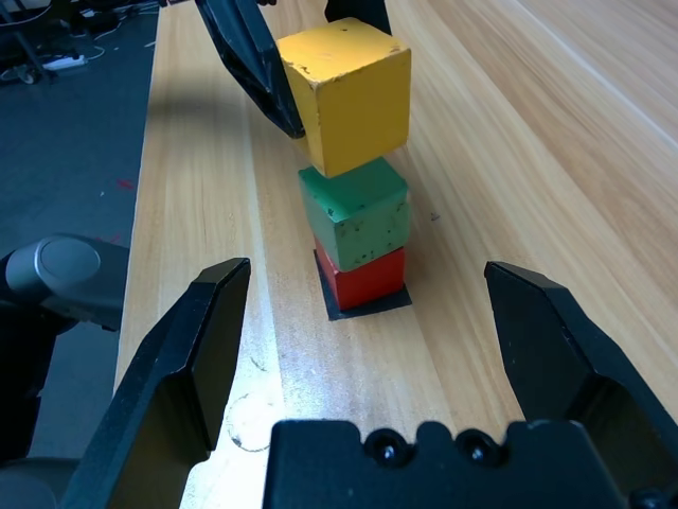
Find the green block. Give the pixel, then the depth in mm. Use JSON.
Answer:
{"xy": [356, 218], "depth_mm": 187}

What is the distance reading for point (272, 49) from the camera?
0.495 ft

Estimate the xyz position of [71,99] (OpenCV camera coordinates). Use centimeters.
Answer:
(-121.9, -71.8, 192.8)

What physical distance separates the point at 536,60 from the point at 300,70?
333mm

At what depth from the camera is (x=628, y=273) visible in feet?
0.78

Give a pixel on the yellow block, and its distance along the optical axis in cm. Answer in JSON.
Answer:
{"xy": [345, 91], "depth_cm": 14.4}

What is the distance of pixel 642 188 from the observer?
277 mm

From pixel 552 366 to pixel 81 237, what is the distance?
50.6 centimetres

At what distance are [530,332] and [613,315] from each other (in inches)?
6.20

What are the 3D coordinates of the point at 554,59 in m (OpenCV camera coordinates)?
(0.204, -0.179, 0.384)

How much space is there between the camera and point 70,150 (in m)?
1.66

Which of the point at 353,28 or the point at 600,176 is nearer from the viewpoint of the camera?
the point at 353,28

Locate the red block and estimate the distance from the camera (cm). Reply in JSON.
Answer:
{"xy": [367, 281], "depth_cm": 22.8}

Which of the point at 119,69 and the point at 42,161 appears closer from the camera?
the point at 42,161

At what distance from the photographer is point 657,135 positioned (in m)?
0.31

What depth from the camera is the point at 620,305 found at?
22.5 centimetres

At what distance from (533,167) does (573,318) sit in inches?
9.48

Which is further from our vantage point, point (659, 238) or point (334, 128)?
point (659, 238)

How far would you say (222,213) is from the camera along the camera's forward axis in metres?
0.30

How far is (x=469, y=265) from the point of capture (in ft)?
0.83
